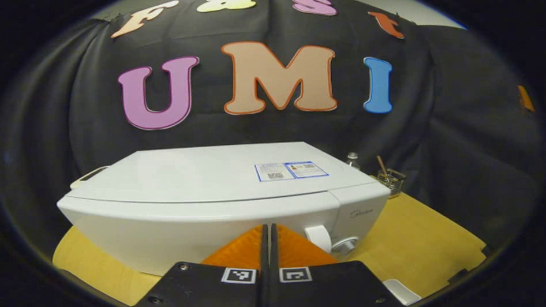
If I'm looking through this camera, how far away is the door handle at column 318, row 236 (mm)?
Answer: 150 millimetres
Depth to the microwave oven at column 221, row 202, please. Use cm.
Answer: 15.3 centimetres
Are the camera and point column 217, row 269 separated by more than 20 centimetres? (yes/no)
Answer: no
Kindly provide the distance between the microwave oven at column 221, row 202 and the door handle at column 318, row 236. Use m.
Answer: 0.095 metres
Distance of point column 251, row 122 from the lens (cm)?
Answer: 55.6 centimetres
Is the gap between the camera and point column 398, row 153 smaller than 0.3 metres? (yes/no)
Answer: no
